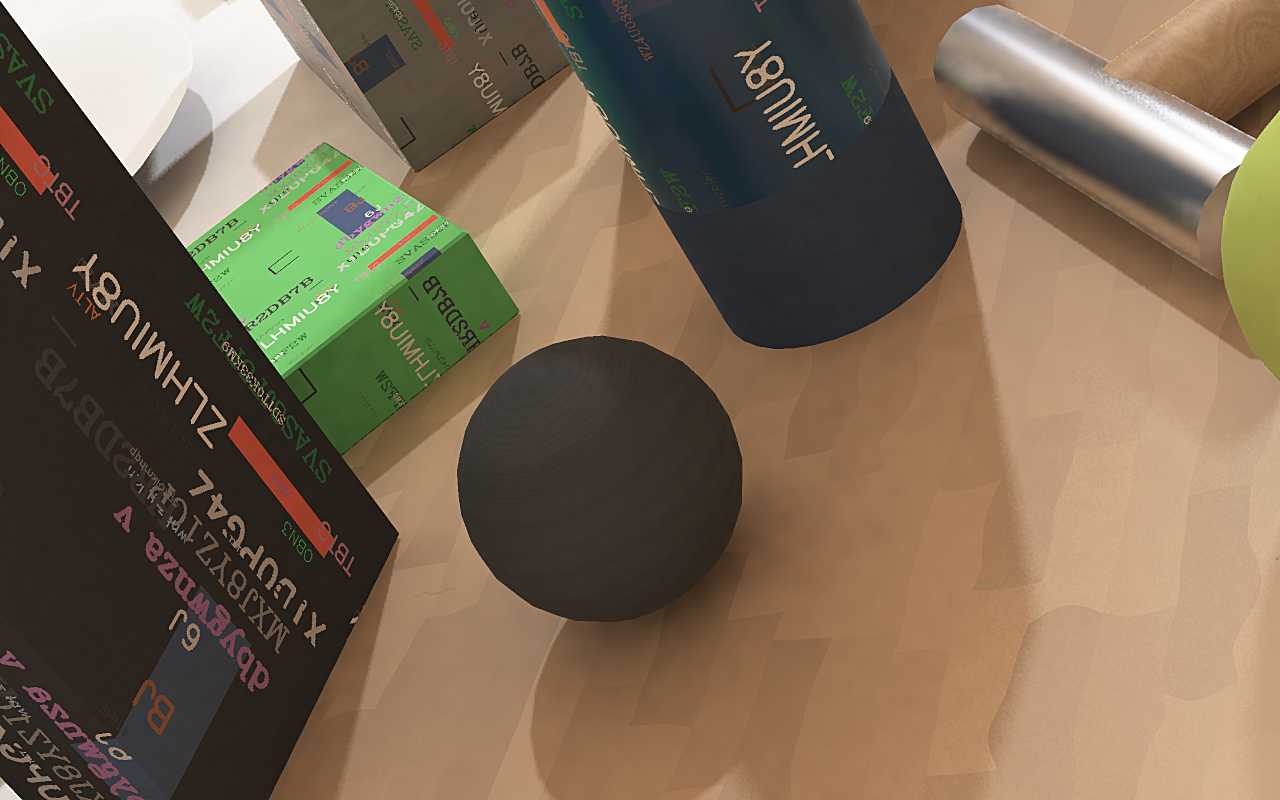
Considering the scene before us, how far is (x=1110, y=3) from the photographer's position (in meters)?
0.569

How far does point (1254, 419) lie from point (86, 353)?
0.225 meters

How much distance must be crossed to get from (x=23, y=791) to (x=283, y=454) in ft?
0.292

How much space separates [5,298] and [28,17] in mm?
548

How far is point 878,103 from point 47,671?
0.206m

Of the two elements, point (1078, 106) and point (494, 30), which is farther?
point (494, 30)

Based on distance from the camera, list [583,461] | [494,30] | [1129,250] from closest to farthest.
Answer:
[583,461], [1129,250], [494,30]

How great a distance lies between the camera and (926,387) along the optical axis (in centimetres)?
49.1

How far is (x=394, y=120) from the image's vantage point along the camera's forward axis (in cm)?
67.2

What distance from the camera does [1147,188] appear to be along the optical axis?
18.43 inches

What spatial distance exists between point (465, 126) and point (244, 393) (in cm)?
19.5

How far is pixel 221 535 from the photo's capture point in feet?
1.616

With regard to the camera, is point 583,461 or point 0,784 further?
point 0,784

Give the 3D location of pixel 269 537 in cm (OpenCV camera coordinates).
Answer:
(-7.9, 2.9, 50.5)

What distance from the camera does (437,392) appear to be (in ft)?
1.917

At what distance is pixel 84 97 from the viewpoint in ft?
2.747

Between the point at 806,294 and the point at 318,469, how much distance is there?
0.114 meters

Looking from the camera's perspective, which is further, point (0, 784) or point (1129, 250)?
point (0, 784)

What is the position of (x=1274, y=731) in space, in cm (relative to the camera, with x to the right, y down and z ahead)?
(10.2, 5.3, 37.9)

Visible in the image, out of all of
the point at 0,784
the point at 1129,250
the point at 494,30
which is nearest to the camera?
the point at 1129,250

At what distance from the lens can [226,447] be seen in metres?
0.498

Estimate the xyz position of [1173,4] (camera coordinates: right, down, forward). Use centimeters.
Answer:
(12.5, -9.3, 55.5)

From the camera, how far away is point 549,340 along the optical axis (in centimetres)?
57.7
